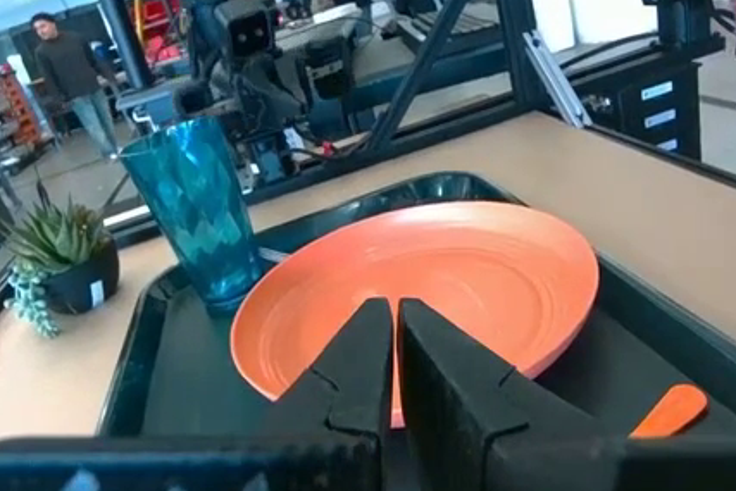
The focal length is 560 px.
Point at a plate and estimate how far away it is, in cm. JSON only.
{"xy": [488, 259], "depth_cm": 44.9}
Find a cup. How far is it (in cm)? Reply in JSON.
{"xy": [178, 161], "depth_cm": 48.4}
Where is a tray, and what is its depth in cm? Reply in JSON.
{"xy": [645, 347], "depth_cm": 33.4}
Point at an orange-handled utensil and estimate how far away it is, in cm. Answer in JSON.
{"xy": [685, 400], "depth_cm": 28.8}
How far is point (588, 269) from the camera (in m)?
0.363
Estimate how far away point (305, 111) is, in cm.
55.3
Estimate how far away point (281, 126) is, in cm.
55.4
